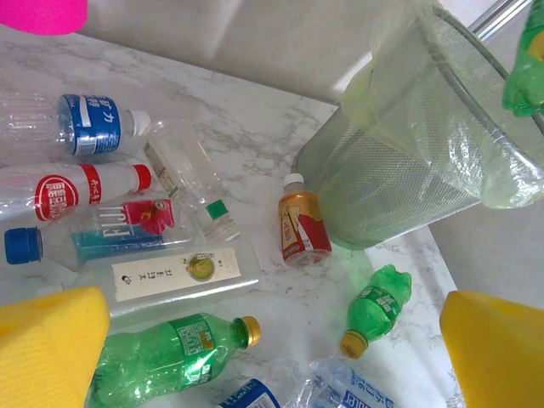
Suppose you skip the gold cap at [354, 343] except when it is nearer the camera than the blue cap at [21, 241]. Do you skip the gold cap at [354, 343]?
yes

Would pushing the blue cap at [21, 241] toward the gold cap at [354, 343] send it rightward in this image?
yes

The gold cap at [354, 343] would linger in the frame longest under a pan in which direction, left or right?
right

Were this image turned on its side counterclockwise, would the green bottle at [178, 354] be shown below or above the blue cap at [21, 241]?
above

